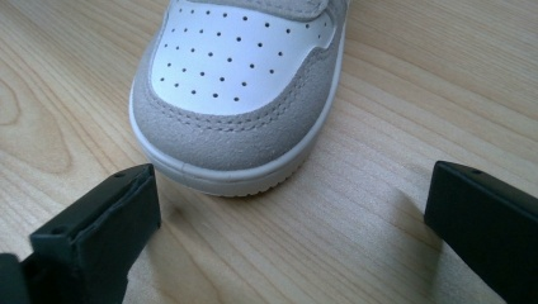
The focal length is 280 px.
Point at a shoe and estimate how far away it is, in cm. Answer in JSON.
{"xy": [236, 81], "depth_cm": 8.4}
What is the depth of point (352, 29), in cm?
14.6
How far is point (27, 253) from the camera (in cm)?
9.4
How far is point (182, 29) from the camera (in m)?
0.090
